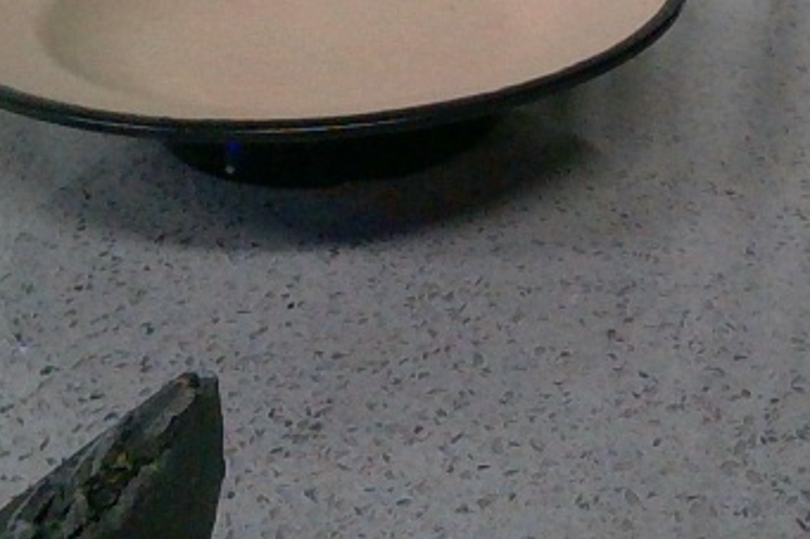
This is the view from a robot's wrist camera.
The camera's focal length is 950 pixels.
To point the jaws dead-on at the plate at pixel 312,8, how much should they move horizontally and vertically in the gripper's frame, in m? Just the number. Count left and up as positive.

(0.081, -0.044)

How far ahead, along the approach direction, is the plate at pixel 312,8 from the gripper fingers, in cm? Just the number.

25.2

